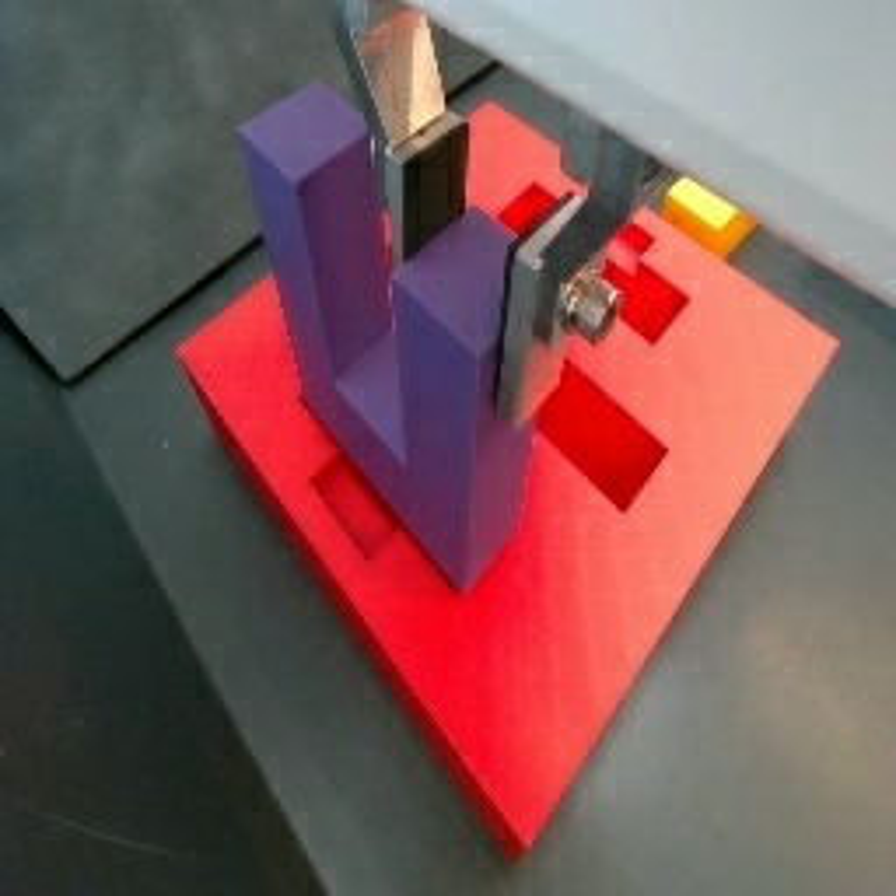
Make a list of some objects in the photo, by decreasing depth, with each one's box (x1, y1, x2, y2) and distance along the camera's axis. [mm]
yellow block: [662, 178, 756, 259]; 324 mm
red board with holes: [182, 105, 836, 858]; 243 mm

